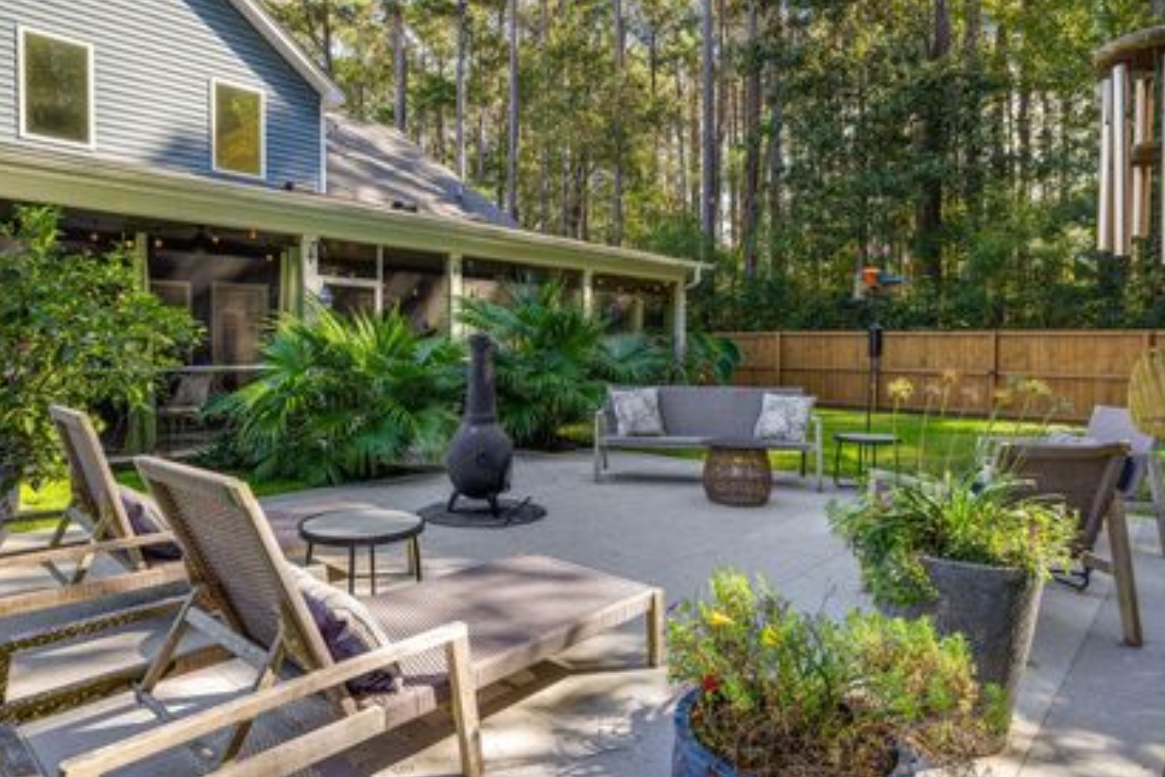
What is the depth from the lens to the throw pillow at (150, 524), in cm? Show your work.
Opposite edges: (125, 485), (165, 561)
Physical span across the line of sight ≈ 40.0 cm
Apparent span = √((165 - 125)² + (561 - 485)²) = 86 px
Focal length ≈ 750 px
Distance = focal length × physical span / apparent span = 750 × 40.0 / 86 = 348.8 cm
